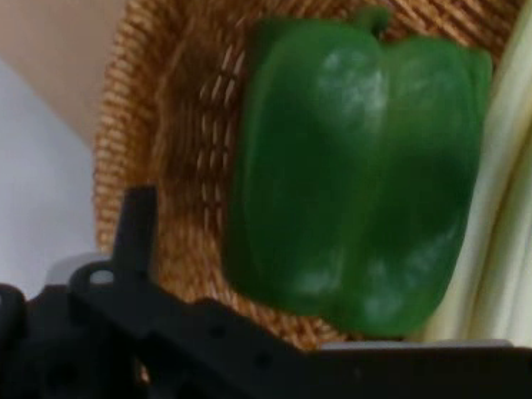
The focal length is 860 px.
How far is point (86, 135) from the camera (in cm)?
28.9
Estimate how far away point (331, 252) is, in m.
0.21
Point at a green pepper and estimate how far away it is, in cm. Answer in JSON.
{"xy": [355, 168], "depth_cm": 20.9}
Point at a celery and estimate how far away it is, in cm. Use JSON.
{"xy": [521, 80], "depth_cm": 24.7}
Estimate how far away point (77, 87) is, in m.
0.29
